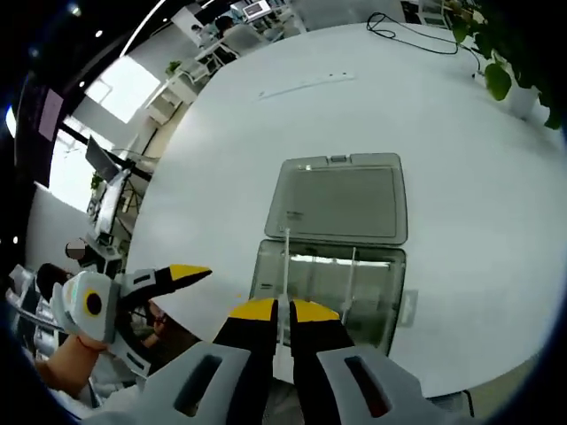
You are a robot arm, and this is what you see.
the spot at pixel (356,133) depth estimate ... 26 centimetres
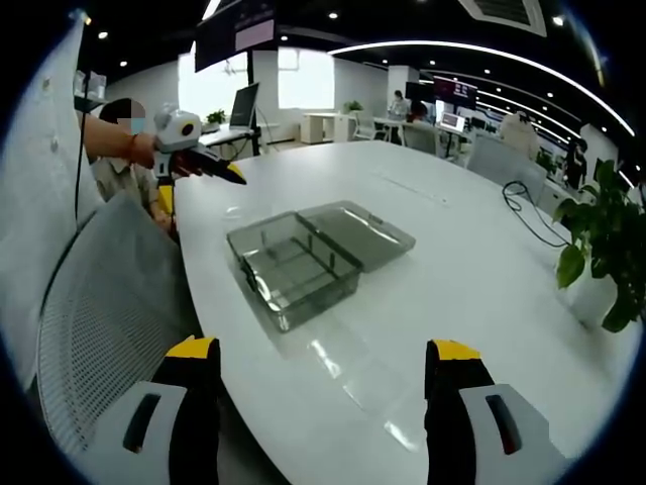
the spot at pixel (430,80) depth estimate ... 386 centimetres
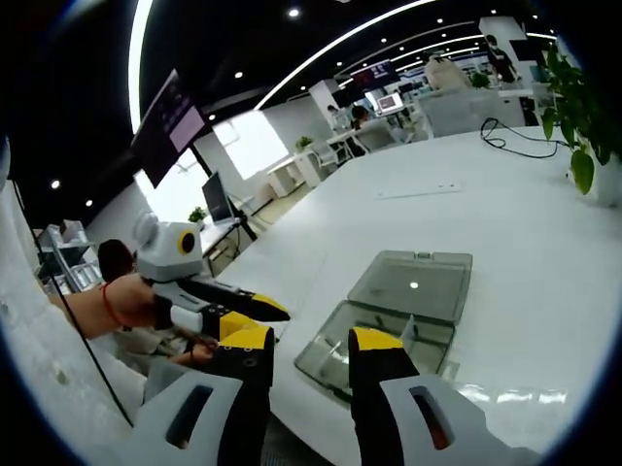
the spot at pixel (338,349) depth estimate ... 25 centimetres
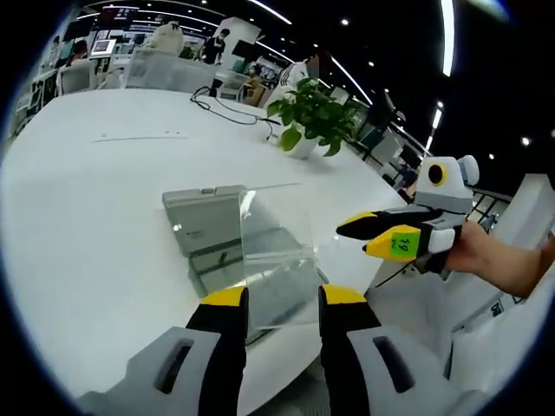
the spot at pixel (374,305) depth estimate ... 28 centimetres
